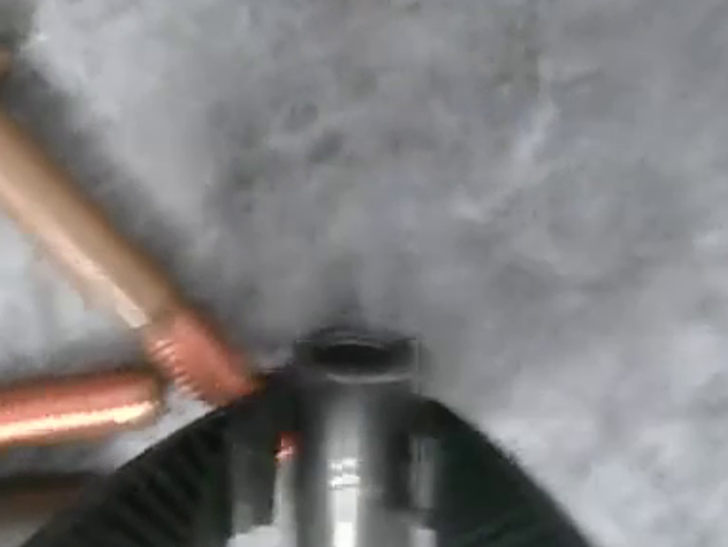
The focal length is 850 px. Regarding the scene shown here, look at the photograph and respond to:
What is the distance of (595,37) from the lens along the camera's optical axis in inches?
4.23

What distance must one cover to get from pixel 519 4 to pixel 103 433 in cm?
8.2

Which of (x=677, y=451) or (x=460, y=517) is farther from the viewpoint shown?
(x=677, y=451)

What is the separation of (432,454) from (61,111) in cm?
6.8

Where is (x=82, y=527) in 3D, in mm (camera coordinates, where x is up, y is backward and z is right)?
(-28, -96, -32)

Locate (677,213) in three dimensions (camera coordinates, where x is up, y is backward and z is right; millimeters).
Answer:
(8, -114, 41)

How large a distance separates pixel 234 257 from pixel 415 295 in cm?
2.6

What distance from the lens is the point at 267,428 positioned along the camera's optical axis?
0.113m

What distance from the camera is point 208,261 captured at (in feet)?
0.395

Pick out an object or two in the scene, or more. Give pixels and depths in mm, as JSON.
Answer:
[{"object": "copper-coloured bolt", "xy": [44, 204], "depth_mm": 111}, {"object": "sleeve", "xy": [346, 460], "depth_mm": 112}]

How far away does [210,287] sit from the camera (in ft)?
0.400

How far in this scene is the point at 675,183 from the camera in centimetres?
11.3

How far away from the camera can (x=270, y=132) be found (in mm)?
114

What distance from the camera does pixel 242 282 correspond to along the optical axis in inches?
4.77

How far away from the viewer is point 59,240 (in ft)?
0.368

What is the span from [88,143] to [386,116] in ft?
0.134
